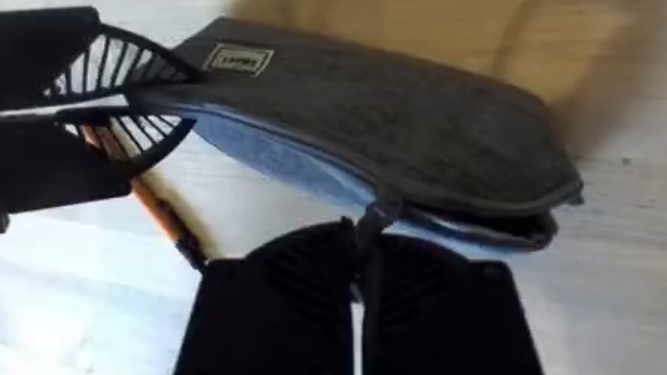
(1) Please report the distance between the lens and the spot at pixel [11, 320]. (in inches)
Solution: ~20.0 inches
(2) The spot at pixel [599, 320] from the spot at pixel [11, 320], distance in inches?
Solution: ~19.4 inches
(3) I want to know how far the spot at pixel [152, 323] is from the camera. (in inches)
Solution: ~17.2 inches
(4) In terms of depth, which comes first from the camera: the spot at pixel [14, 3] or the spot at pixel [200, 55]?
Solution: The spot at pixel [200, 55]
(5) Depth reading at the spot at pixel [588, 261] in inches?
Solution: ~11.3 inches
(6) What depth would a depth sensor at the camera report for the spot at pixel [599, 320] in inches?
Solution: ~11.5 inches
